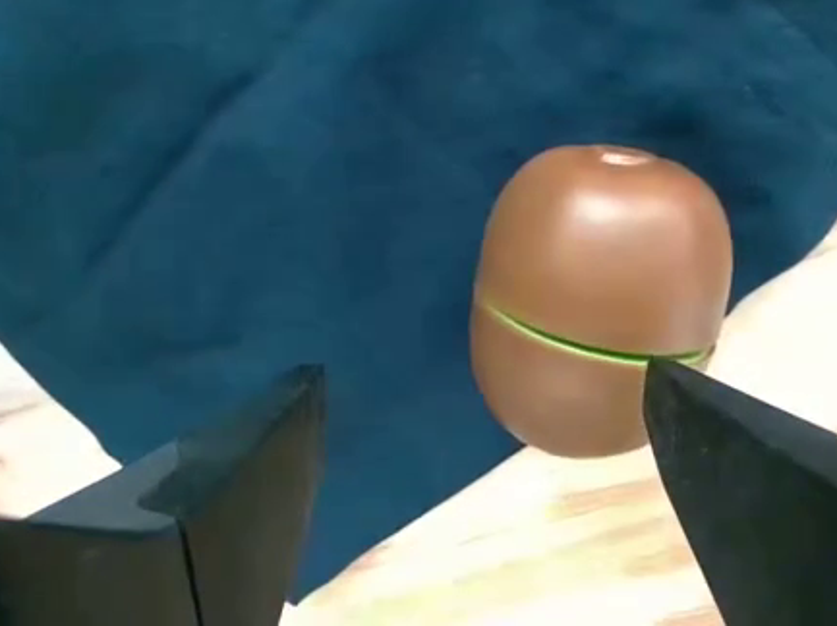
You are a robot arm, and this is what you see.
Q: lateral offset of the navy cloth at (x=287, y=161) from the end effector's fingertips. Should be 0.046 m to the left.
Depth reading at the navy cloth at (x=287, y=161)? Close to 0.151 m.
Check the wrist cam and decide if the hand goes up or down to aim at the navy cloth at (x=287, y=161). Should be up.
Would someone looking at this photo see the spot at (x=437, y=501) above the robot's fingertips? No.
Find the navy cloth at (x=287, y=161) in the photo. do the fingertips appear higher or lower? The fingertips are lower in the photo.
